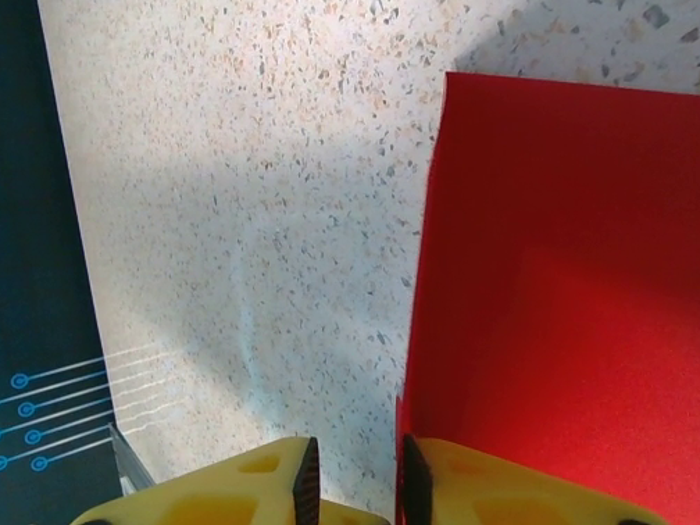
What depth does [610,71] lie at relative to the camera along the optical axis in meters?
0.109

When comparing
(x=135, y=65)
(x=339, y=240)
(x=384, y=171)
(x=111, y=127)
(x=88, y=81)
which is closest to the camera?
(x=384, y=171)

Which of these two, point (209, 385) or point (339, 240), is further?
point (209, 385)

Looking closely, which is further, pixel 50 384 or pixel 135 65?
pixel 50 384

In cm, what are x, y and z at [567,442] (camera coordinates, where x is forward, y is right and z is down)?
(13.0, 5.2, 4.3)

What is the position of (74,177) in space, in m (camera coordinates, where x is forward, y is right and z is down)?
(0.577, -0.293, -0.091)

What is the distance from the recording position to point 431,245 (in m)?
0.152

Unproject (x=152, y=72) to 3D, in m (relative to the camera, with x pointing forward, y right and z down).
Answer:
(0.323, -0.118, -0.113)

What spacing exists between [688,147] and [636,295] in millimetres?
30

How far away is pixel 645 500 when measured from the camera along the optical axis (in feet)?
0.385

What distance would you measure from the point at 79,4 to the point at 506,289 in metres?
0.438

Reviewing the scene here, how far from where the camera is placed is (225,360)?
31.8 cm

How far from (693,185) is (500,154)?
43mm

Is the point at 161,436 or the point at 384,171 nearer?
the point at 384,171

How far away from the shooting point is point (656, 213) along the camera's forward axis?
104 mm

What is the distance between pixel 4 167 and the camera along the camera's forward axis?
58.7 cm

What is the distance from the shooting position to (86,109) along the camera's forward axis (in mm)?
472

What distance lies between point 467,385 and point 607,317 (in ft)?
0.155

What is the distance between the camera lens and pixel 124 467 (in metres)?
0.669

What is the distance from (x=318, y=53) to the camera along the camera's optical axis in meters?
0.187

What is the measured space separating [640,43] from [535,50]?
0.078 feet

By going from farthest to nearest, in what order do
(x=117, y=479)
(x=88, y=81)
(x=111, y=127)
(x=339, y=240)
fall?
(x=117, y=479) → (x=88, y=81) → (x=111, y=127) → (x=339, y=240)

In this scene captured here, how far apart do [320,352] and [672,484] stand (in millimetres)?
140
